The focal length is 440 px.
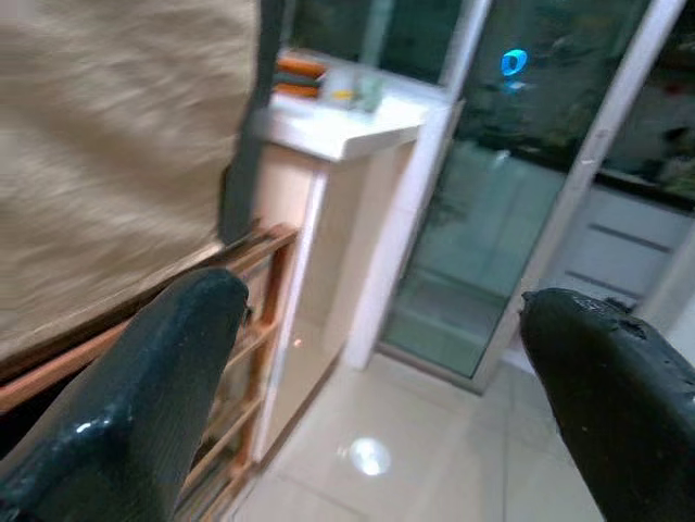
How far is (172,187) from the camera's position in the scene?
1.331 feet

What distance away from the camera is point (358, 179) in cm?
83.2

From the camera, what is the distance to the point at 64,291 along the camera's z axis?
33.5cm

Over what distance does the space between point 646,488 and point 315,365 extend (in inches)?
40.71

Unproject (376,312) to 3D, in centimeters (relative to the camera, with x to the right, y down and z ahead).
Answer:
(9.2, 16.8, 127.8)

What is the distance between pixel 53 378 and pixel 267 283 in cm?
42.0

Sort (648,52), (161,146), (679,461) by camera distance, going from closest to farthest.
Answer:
(679,461), (161,146), (648,52)

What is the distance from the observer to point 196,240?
475mm

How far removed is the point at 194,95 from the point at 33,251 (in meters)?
0.178

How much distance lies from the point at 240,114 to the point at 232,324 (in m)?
0.391

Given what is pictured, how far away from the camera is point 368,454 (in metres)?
1.086

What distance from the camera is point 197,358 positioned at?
0.255ft

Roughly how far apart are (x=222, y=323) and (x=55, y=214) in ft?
0.914

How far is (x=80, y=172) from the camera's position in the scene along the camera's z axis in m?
0.310

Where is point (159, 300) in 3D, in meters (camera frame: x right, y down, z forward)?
(-0.033, 0.008, 0.079)

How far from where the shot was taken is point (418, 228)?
128.5 cm

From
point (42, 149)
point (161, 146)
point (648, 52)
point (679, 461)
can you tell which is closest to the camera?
point (679, 461)

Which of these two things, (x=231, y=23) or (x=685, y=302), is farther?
(x=685, y=302)

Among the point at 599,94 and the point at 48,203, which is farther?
the point at 599,94

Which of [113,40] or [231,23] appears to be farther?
[231,23]

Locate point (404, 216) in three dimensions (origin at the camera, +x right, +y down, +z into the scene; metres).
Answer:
(0.160, -0.102, 1.167)

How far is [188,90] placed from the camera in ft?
1.211

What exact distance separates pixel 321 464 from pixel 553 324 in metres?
1.061
